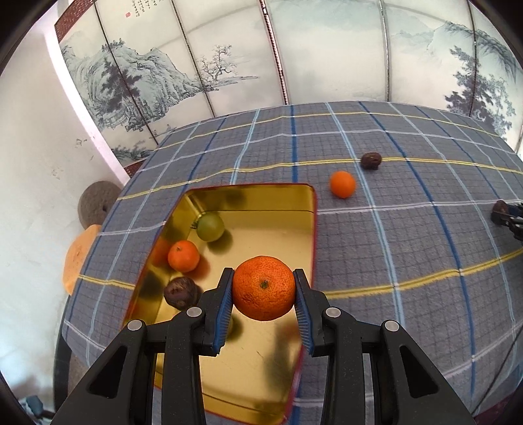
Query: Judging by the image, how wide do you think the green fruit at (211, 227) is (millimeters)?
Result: 37 millimeters.
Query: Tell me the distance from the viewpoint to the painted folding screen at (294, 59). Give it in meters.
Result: 0.630 meters.
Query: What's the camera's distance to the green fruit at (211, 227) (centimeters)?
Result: 23.9 centimeters.
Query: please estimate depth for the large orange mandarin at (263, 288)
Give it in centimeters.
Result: 9.1 centimeters.
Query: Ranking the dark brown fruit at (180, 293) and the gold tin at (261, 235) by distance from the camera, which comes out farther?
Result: The gold tin.
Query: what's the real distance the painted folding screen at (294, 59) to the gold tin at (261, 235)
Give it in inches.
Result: 31.6 inches.
